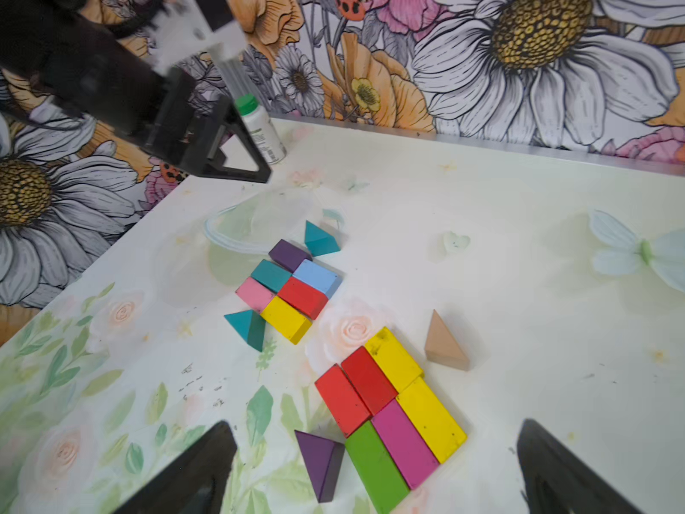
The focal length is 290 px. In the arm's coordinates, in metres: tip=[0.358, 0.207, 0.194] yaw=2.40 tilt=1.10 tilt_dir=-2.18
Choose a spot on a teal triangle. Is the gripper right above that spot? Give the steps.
Teal triangle: pixel (246, 322)
Where the gripper would land: (430, 465)
Gap right in the image ≈ -0.195 m
Gap up in the image ≈ 0.132 m
Image right, in the arm's axes = (cos(yaw), sin(yaw)) = (cos(2.40), sin(2.40)) = (-0.737, 0.675)
Image up, in the arm's axes = (-sin(yaw), cos(yaw)) = (-0.675, -0.737)
Move = gap right × image right + gap up × image up = -0.195 × (-0.737, 0.675) + 0.132 × (-0.675, -0.737) = (0.055, -0.229) m
New position = tip + move = (0.358, 0.207) + (0.055, -0.229) = (0.413, -0.022) m
Distance to move = √(0.055² + (-0.229)²) = 0.236 m
Lined up (within 0.02 m)? 0.236 ≥ 0.02, so no
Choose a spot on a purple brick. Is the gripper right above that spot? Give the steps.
Purple brick: pixel (286, 254)
Where the gripper would land: (430, 465)
Gap right in the image ≈ -0.170 m
Gap up in the image ≈ 0.227 m
Image right, in the arm's axes = (cos(yaw), sin(yaw)) = (cos(2.40), sin(2.40)) = (-0.737, 0.675)
Image up, in the arm's axes = (-sin(yaw), cos(yaw)) = (-0.675, -0.737)
Move = gap right × image right + gap up × image up = -0.170 × (-0.737, 0.675) + 0.227 × (-0.675, -0.737) = (-0.028, -0.282) m
New position = tip + move = (0.358, 0.207) + (-0.028, -0.282) = (0.330, -0.075) m
Distance to move = √((-0.028)² + (-0.282)²) = 0.283 m
Lined up (within 0.02 m)? 0.283 ≥ 0.02, so no
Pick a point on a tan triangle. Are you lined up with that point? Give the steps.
Tan triangle: pixel (443, 350)
Where the gripper would land: (430, 465)
Gap right in the image ≈ 0.021 m
Gap up in the image ≈ 0.082 m
Image right, in the arm's axes = (cos(yaw), sin(yaw)) = (cos(2.40), sin(2.40)) = (-0.737, 0.675)
Image up, in the arm's axes = (-sin(yaw), cos(yaw)) = (-0.675, -0.737)
Move = gap right × image right + gap up × image up = 0.021 × (-0.737, 0.675) + 0.082 × (-0.675, -0.737) = (-0.071, -0.046) m
New position = tip + move = (0.358, 0.207) + (-0.071, -0.046) = (0.287, 0.161) m
Distance to move = √((-0.071)² + (-0.046)²) = 0.085 m
Lined up (within 0.02 m)? 0.085 ≥ 0.02, so no
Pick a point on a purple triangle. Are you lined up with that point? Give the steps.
Purple triangle: pixel (323, 452)
Where the gripper would land: (430, 465)
Gap right in the image ≈ -0.086 m
Gap up in the image ≈ 0.009 m
Image right, in the arm's axes = (cos(yaw), sin(yaw)) = (cos(2.40), sin(2.40)) = (-0.737, 0.675)
Image up, in the arm's axes = (-sin(yaw), cos(yaw)) = (-0.675, -0.737)
Move = gap right × image right + gap up × image up = -0.086 × (-0.737, 0.675) + 0.009 × (-0.675, -0.737) = (0.057, -0.065) m
New position = tip + move = (0.358, 0.207) + (0.057, -0.065) = (0.415, 0.142) m
Distance to move = √(0.057² + (-0.065)²) = 0.086 m
Lined up (within 0.02 m)? 0.086 ≥ 0.02, so no
